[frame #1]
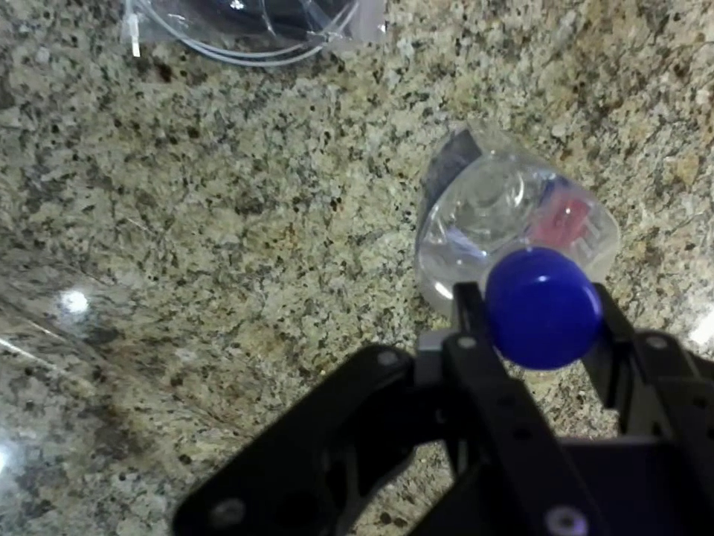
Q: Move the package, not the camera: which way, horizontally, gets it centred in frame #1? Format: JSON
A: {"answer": "right"}
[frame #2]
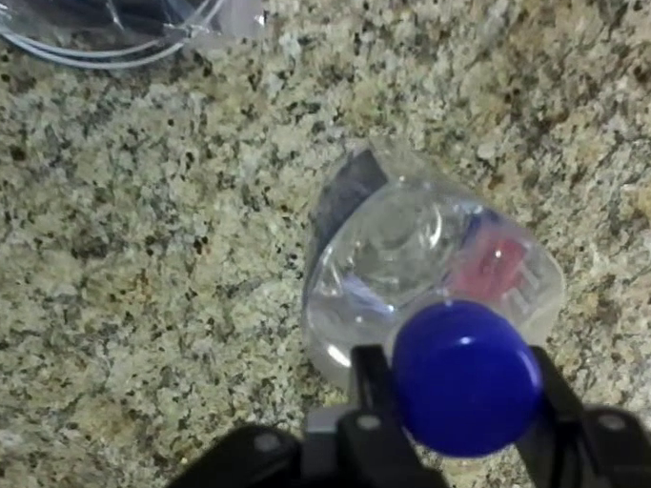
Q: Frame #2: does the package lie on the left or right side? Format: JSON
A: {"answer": "left"}
